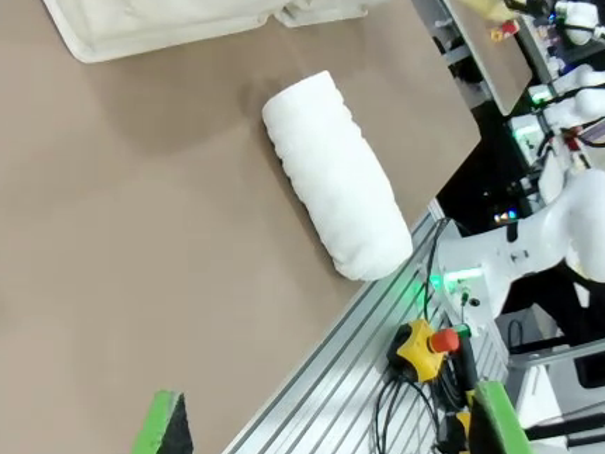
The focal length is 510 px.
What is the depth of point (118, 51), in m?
0.38
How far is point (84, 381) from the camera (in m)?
0.30
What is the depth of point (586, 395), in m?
2.51
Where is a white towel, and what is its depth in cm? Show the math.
Pixel: (336, 174)
Edges: (289, 87), (389, 273)
Span in pixels = √((389 − 289)² + (273 − 87)²) = 211 px
Real span ≈ 20.6 cm
Distance from the camera = focal length × real span ÷ span in pixels = 510 × 20.6 ÷ 211 = 49.8 cm
